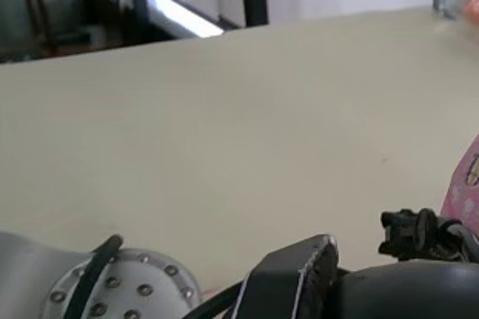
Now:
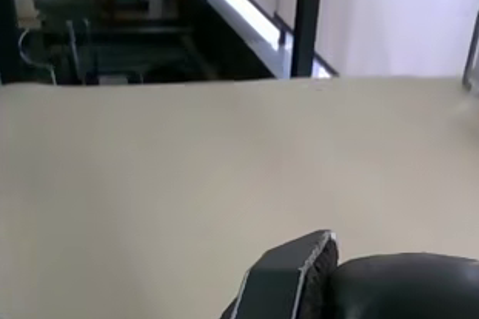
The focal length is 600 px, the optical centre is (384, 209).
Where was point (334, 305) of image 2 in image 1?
on the gripper
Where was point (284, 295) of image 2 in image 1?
on the gripper
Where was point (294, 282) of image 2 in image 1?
on the gripper
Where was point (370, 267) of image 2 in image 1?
on the gripper
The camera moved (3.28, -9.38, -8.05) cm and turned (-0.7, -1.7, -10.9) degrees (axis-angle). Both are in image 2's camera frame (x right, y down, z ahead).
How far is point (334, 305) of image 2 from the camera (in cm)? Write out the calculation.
Match in image 1: it moves with the camera, so can't triangulate
Estimated depth ≈ 8.2 cm
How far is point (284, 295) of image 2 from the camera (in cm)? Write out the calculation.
Match in image 1: it moves with the camera, so can't triangulate
Estimated depth ≈ 7.4 cm
